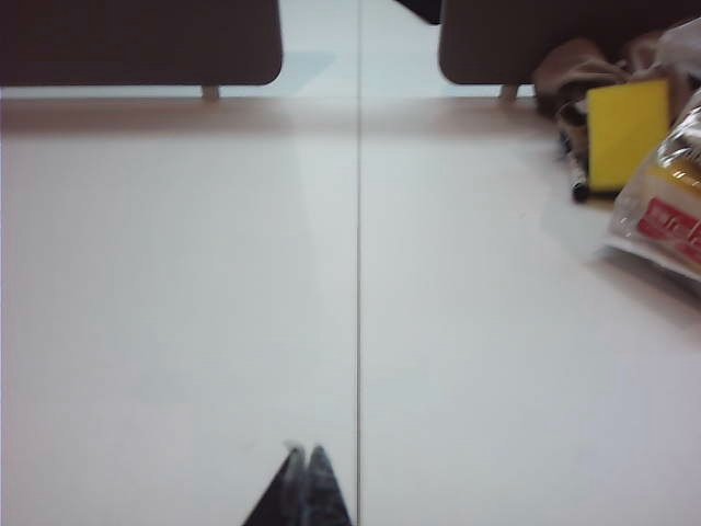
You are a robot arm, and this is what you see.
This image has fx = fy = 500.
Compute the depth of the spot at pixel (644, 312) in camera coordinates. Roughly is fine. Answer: 38 centimetres
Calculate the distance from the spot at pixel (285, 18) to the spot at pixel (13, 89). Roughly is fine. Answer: 51 centimetres
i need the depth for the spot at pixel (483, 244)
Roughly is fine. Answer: 44 centimetres
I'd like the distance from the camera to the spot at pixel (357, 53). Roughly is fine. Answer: 84 centimetres
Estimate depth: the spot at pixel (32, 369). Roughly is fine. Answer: 34 centimetres
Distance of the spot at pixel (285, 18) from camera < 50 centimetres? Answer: nope
